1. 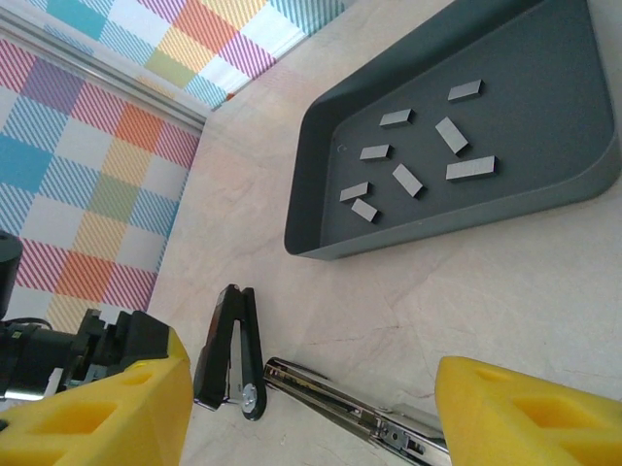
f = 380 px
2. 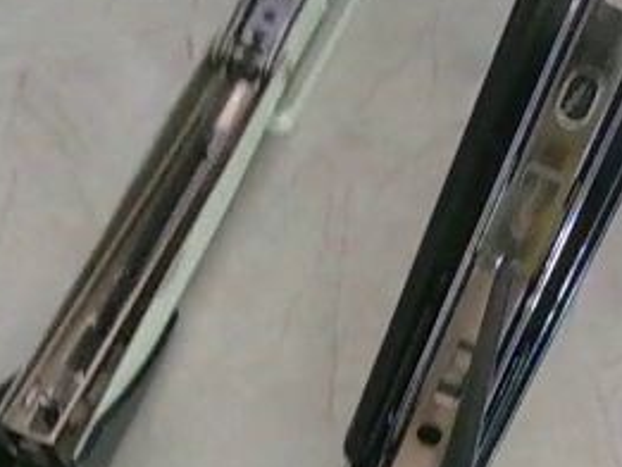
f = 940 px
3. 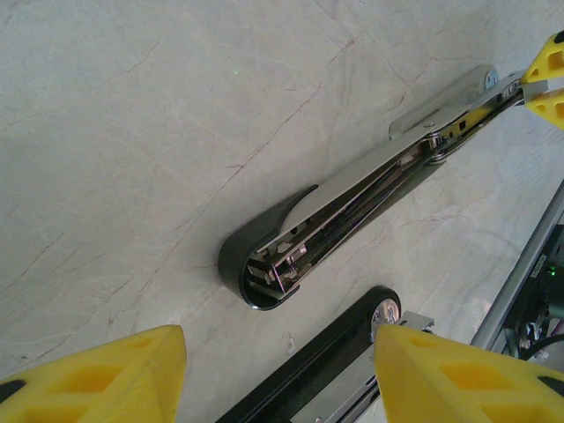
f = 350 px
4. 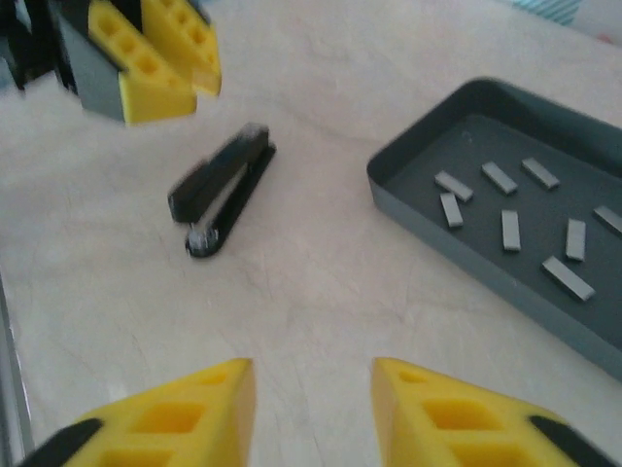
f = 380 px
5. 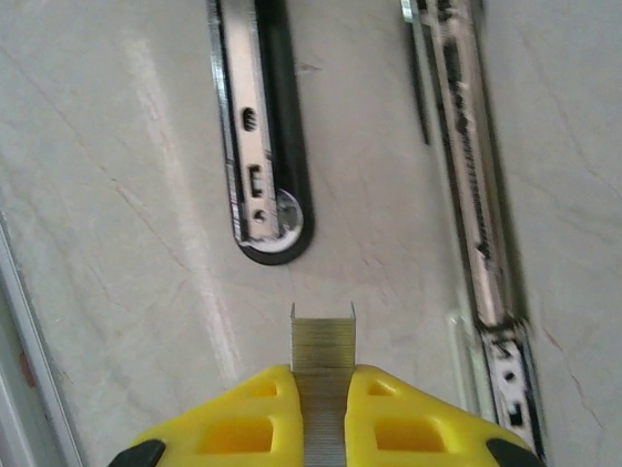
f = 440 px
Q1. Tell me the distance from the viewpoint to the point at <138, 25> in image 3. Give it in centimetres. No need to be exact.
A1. ~12 cm

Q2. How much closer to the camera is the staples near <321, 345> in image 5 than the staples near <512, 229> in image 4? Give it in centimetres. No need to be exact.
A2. 23 cm

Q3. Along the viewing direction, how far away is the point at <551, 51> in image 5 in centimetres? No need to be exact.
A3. ~17 cm

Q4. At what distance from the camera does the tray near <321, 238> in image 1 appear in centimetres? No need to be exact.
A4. ~40 cm

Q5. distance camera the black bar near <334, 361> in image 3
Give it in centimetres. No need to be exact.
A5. ~18 cm

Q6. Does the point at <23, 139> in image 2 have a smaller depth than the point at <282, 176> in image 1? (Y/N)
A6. Y

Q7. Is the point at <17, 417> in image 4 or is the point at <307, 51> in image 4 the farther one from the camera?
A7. the point at <307, 51> in image 4

